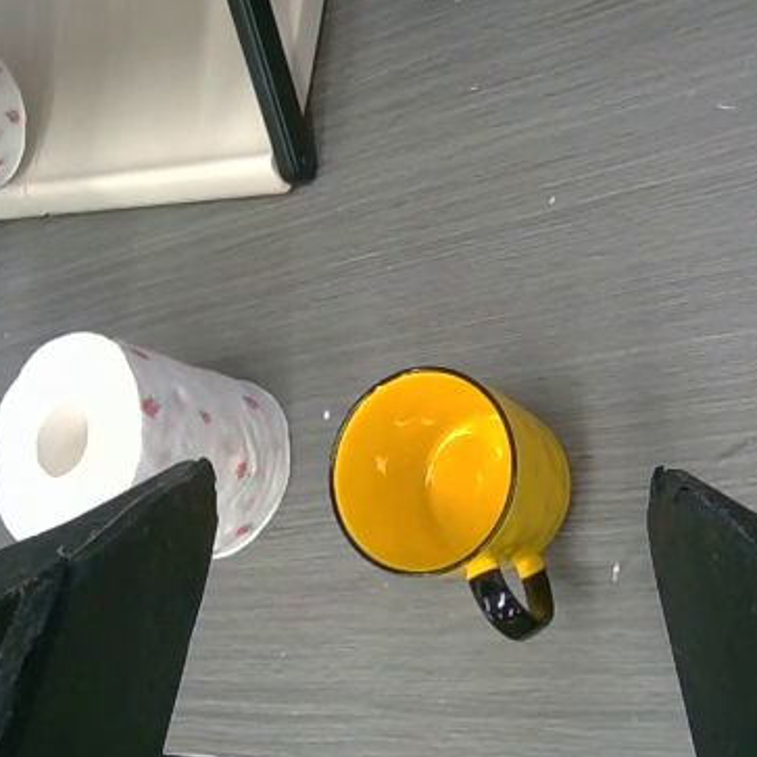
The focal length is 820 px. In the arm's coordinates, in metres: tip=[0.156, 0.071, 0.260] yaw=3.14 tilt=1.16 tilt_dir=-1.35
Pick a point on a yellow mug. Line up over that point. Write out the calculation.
Yellow mug: pixel (443, 474)
Where the gripper would land: (691, 549)
Error right in the image ≈ -0.117 m
Error up in the image ≈ 0.039 m
Image right, in the arm's axes = (cos(yaw), sin(yaw)) = (cos(3.14), sin(3.14)) = (-1.000, 0.002)
Image up, in the arm's axes = (-sin(yaw), cos(yaw)) = (-0.002, -1.000)
Move = error right × image right + error up × image up = -0.117 × (-1.000, 0.002) + 0.039 × (-0.002, -1.000) = (0.117, -0.039) m
Goal = tip + move = (0.156, 0.071) + (0.117, -0.039) = (0.273, 0.032) m
Distance to move = √(0.117² + (-0.039)²) = 0.123 m
Lined up to begin with (within 0.02 m)? 0.123 ≥ 0.02, so no
